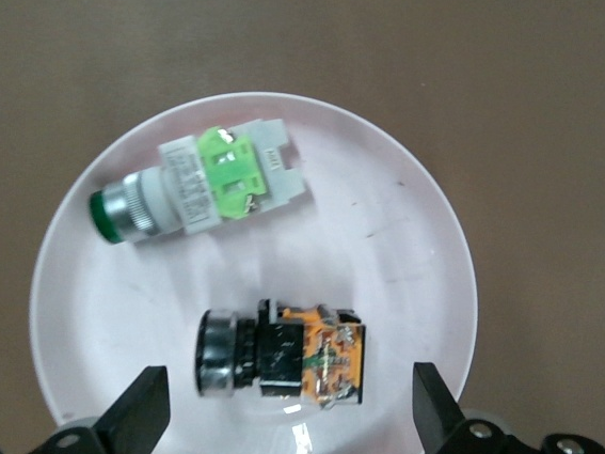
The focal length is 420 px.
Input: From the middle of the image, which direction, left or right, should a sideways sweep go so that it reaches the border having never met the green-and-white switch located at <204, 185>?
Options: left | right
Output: right
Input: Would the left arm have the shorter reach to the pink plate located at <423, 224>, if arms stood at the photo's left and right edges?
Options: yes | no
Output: no
